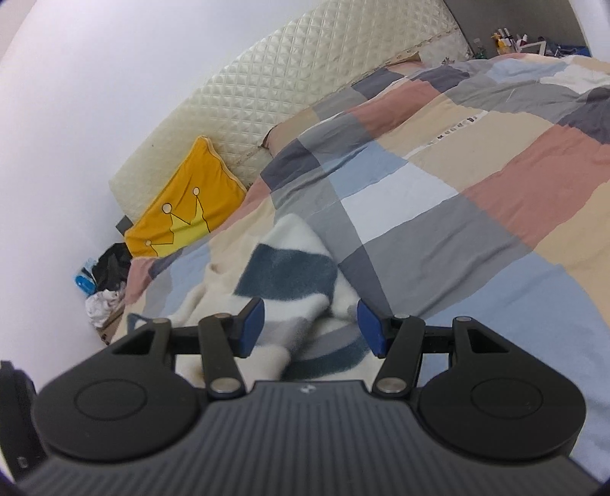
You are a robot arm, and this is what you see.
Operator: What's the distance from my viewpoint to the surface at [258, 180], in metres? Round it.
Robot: Maybe 0.86 m.
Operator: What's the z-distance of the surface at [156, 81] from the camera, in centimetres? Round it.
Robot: Its depth is about 100 cm.
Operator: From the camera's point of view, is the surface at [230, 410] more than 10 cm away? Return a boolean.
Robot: False
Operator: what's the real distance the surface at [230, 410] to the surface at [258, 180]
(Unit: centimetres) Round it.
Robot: Straight line: 85 cm.
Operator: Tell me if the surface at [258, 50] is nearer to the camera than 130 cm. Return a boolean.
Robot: True
